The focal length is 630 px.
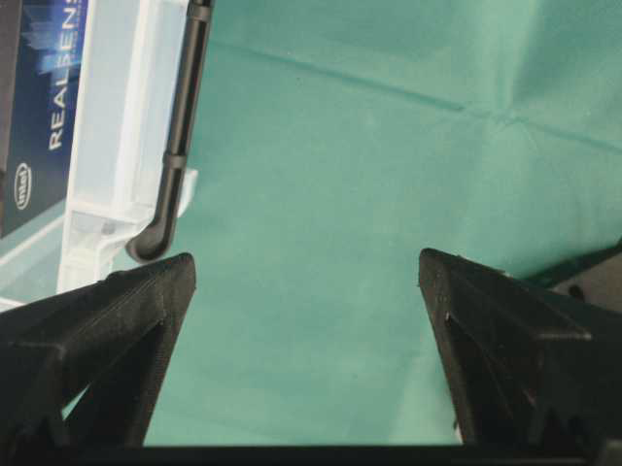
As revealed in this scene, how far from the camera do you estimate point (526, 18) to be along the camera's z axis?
13.03 inches

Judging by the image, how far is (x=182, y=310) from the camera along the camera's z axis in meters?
0.155

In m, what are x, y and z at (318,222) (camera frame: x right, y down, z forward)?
(0.007, -0.011, 0.377)

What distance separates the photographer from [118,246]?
0.214 m

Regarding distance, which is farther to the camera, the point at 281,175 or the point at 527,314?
the point at 281,175

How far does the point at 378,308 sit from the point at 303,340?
0.172 ft

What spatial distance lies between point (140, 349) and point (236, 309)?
0.269 meters

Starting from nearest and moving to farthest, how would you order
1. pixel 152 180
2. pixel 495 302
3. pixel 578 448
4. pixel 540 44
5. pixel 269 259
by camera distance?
pixel 578 448
pixel 495 302
pixel 152 180
pixel 540 44
pixel 269 259

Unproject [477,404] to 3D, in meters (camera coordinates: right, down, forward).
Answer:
(0.033, 0.031, 0.122)

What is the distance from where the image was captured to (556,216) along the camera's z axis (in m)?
0.364

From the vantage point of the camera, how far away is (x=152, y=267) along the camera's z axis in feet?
0.448

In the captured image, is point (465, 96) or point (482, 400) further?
point (465, 96)

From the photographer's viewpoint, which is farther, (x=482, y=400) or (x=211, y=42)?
(x=211, y=42)

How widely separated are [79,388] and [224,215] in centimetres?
28.4

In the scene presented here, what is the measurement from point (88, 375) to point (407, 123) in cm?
28.2

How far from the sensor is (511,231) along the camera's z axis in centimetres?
37.0

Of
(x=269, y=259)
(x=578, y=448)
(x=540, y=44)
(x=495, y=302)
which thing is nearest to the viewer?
(x=578, y=448)

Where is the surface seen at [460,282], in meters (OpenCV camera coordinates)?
(0.031, 0.008, 0.127)

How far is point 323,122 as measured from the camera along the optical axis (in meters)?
0.357

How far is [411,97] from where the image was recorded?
34.9 cm

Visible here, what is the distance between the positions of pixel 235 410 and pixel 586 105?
0.286 metres

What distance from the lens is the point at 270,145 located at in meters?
0.364

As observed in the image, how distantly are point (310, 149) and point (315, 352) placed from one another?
13.2cm
